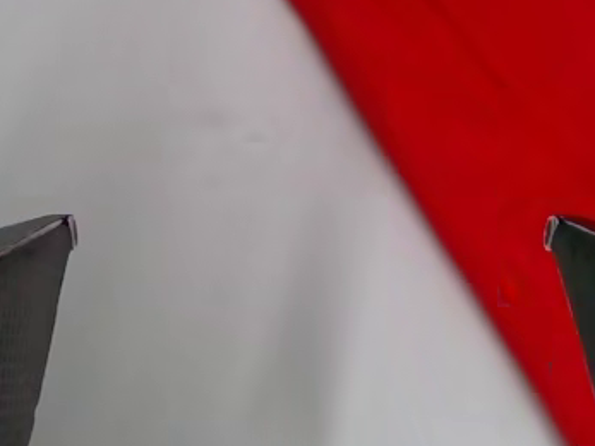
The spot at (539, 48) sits 8.4 in from the camera.
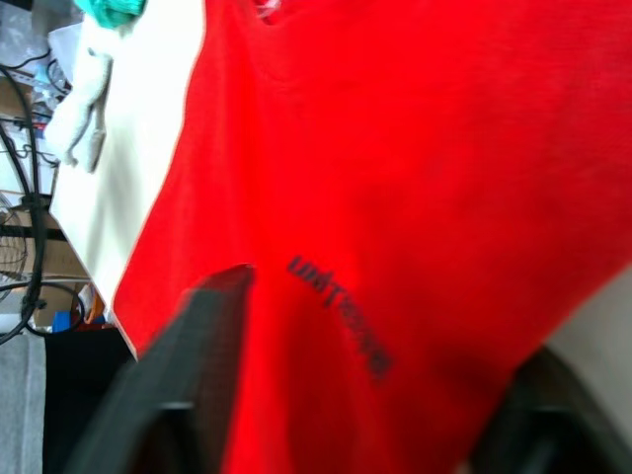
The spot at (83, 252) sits 16.1 in from the camera.
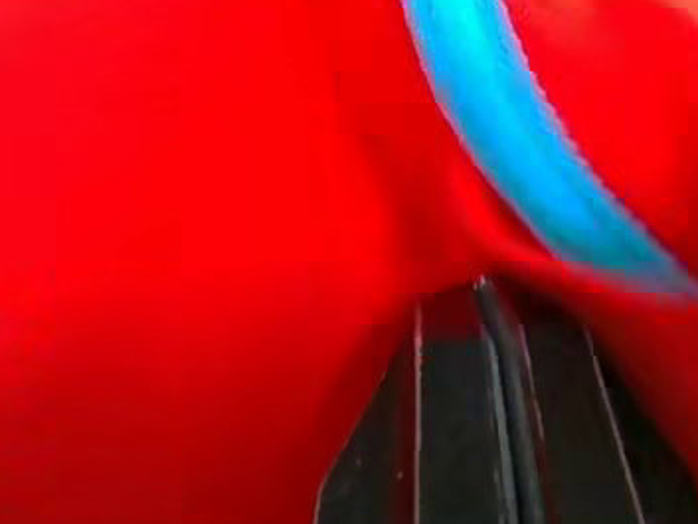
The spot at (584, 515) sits 2.3 in from the camera.
